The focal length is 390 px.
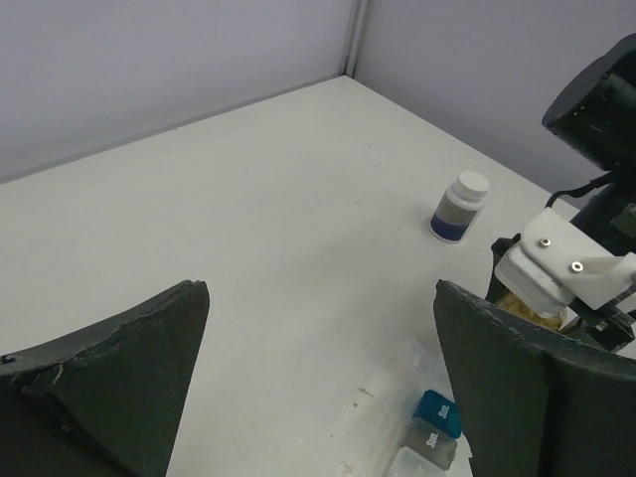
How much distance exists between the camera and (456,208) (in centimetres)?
47.3

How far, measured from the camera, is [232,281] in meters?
0.418

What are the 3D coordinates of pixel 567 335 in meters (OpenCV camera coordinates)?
(0.178, 0.067, 0.276)

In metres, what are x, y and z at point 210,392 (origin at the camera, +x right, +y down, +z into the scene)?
(-0.094, 0.131, 0.338)

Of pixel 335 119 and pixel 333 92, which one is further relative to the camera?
pixel 333 92

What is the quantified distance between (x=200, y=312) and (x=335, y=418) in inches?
9.55

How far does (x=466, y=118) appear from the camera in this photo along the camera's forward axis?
72.0 cm

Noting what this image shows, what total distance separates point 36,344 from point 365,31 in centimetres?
76.3

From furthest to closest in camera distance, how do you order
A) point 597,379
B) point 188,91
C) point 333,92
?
point 333,92, point 188,91, point 597,379

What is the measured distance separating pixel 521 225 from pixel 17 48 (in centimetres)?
66.3

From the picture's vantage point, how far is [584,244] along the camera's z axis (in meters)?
0.216

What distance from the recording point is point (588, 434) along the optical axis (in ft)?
0.204

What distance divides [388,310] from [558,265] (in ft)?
0.747

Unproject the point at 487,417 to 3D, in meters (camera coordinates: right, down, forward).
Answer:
(0.044, 0.045, 0.100)

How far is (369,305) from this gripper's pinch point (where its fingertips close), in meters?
0.286

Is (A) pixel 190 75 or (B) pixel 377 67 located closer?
(A) pixel 190 75

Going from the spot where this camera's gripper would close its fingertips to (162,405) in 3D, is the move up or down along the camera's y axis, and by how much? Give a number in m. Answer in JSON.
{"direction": "down", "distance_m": 0.028}

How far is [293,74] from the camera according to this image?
746 mm

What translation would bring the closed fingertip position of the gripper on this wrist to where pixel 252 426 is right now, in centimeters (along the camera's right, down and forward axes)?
(-5.5, 13.6, 17.5)

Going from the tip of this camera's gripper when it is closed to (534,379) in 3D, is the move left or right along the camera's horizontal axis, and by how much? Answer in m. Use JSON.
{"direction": "right", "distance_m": 0.043}

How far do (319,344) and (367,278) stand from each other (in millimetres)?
104

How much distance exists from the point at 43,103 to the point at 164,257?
0.826ft

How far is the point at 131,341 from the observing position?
9.2cm

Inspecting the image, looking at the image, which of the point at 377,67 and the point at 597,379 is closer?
the point at 597,379

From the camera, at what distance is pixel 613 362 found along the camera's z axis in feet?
0.244

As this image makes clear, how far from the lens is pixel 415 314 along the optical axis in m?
0.427

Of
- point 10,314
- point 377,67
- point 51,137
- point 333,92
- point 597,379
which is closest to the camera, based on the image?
point 597,379
